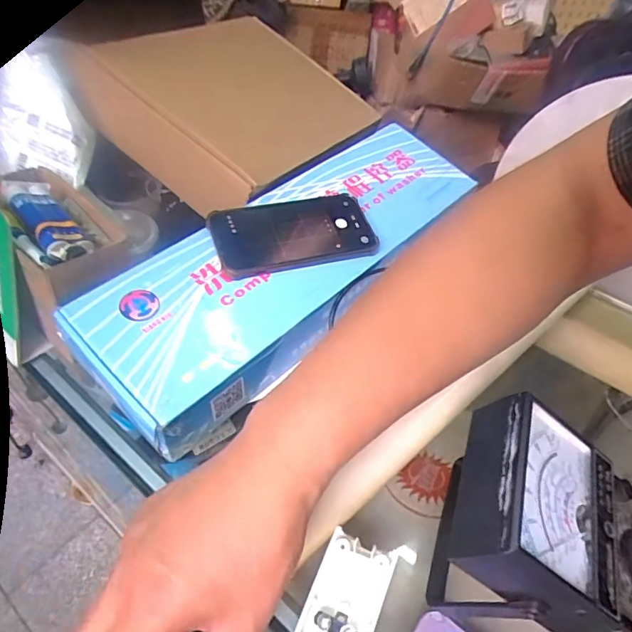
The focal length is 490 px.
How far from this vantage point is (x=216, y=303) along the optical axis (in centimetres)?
44.7

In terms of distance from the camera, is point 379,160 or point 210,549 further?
point 379,160

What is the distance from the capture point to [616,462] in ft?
4.483

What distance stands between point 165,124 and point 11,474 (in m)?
1.474

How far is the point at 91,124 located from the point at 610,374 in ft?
2.256

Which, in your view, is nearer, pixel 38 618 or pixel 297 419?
pixel 297 419

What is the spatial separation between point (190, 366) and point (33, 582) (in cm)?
128.4

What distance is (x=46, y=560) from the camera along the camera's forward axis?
1.335 metres

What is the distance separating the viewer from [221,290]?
1.505 ft

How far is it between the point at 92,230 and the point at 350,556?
1.271 feet

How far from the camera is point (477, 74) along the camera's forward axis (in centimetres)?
113.5

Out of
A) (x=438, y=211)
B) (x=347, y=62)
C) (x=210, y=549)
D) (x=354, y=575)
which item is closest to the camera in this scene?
(x=210, y=549)

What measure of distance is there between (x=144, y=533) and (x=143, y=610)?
0.036 meters

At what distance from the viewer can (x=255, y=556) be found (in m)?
0.244

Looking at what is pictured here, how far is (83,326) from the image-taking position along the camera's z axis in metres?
0.415

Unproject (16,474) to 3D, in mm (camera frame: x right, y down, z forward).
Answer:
(-949, 501, 1559)

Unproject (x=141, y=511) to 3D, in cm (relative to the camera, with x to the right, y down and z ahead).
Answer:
(-9.4, 10.6, 26.7)

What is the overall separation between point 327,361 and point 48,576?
142.3 cm

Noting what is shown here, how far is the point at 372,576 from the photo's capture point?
0.337 m

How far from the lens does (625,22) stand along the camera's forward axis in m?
1.096

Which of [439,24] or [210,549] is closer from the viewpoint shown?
[210,549]

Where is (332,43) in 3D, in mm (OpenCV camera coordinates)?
(44, -712, 1288)

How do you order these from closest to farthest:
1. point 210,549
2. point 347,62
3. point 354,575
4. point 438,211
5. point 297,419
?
point 210,549, point 297,419, point 354,575, point 438,211, point 347,62
